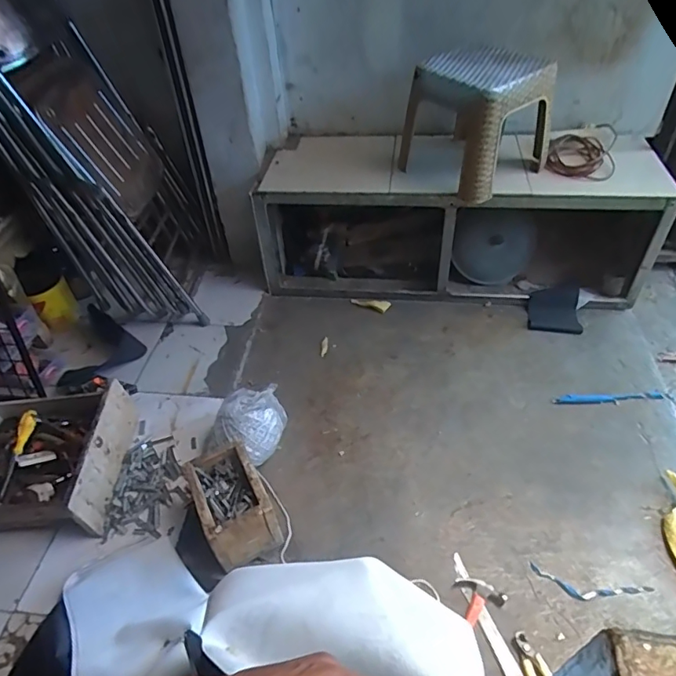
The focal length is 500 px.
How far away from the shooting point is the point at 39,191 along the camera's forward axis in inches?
48.01

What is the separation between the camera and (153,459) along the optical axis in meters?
1.239

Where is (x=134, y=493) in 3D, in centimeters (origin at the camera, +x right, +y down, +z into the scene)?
(-47.8, 36.5, 117.6)

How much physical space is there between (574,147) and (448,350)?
0.711 meters

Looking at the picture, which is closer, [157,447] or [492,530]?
[492,530]

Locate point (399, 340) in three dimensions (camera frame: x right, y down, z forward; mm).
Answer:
(188, 8, 1529)

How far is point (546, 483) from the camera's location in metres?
1.192

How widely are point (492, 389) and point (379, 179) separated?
2.370 feet

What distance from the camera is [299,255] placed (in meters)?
1.681

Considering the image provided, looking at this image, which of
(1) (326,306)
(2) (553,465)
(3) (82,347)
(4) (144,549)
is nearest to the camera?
(4) (144,549)

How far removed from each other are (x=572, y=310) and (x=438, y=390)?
0.553 metres

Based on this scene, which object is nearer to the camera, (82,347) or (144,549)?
(144,549)

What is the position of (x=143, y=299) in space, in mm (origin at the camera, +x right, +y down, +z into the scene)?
(-600, -120, 1543)

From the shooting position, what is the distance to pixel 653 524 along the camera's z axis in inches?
43.23

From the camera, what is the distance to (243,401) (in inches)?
47.82

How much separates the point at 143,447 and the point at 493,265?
1.167 metres

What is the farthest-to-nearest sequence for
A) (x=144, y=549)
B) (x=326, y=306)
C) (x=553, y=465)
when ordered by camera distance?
(x=326, y=306) > (x=553, y=465) > (x=144, y=549)

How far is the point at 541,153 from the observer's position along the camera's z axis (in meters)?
1.434

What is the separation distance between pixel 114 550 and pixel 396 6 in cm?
163.6

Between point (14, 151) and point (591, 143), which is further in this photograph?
point (591, 143)

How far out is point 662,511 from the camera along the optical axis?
1113 millimetres

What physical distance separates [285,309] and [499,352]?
692mm

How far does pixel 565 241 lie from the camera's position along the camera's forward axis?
5.033ft
